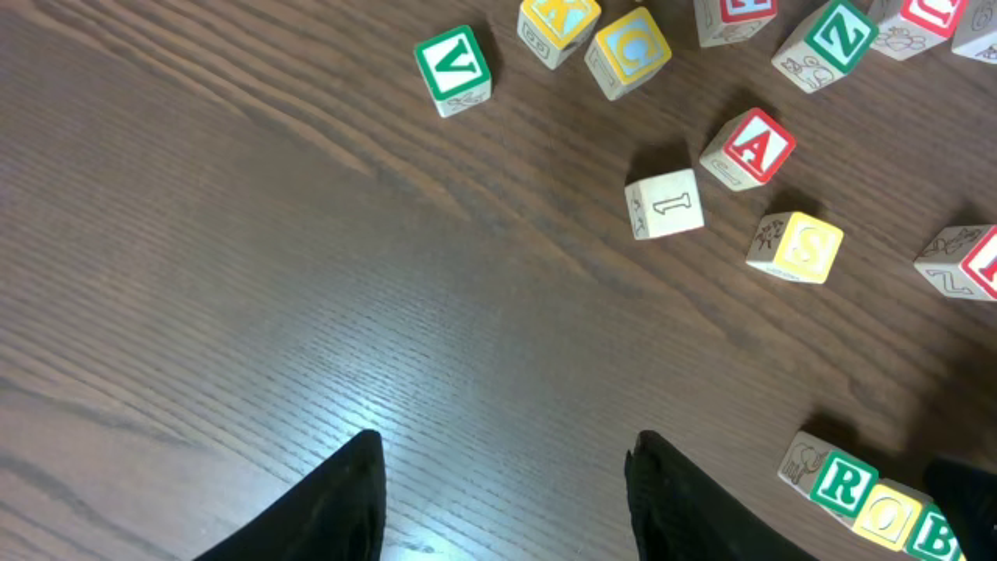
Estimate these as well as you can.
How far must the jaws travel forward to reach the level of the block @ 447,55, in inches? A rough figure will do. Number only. 8
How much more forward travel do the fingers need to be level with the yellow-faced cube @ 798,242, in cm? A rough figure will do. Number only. 17
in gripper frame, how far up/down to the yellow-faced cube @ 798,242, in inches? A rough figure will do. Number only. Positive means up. -1
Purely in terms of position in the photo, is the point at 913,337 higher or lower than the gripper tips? higher
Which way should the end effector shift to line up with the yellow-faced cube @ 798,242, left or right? right
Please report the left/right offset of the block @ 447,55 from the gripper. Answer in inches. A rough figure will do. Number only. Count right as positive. -1
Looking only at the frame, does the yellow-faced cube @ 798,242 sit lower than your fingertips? no
